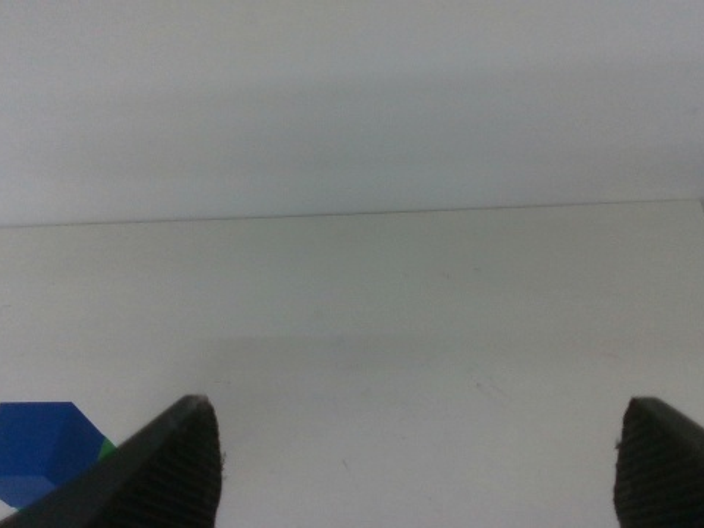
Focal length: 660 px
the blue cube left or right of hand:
left
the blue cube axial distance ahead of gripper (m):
0.257
